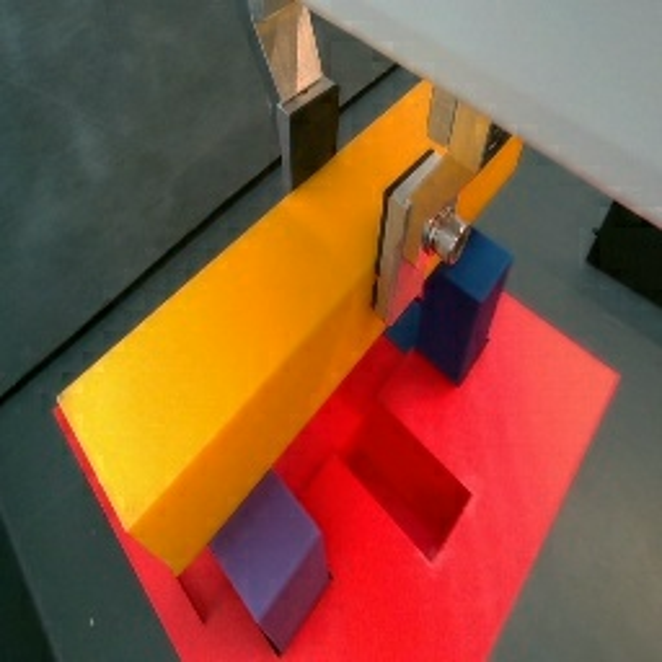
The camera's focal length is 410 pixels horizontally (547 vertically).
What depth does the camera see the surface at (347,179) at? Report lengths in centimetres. 14.2 centimetres
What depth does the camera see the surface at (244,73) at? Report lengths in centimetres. 39.6 centimetres
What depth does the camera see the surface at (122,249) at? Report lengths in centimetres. 34.5 centimetres
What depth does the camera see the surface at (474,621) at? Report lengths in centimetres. 17.4 centimetres
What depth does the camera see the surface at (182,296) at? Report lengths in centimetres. 11.7 centimetres
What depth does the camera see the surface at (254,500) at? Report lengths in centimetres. 14.7 centimetres
